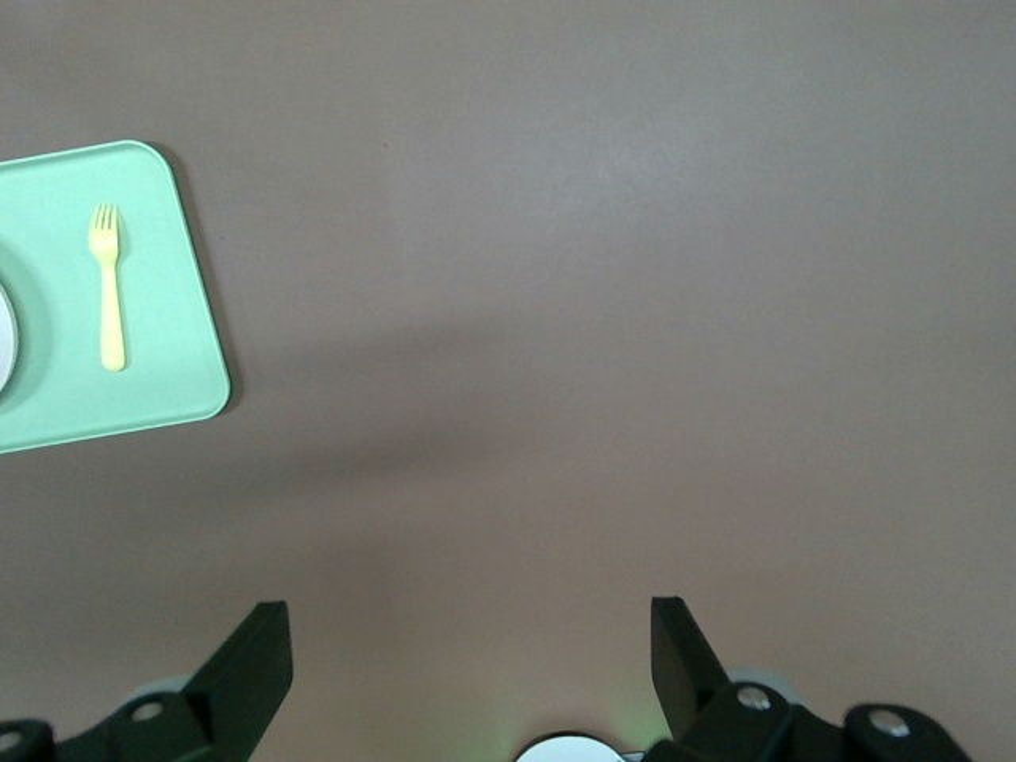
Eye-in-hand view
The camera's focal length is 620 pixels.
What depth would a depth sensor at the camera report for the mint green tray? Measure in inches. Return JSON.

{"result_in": 23.9}

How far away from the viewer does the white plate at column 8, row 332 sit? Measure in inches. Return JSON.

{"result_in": 23.1}

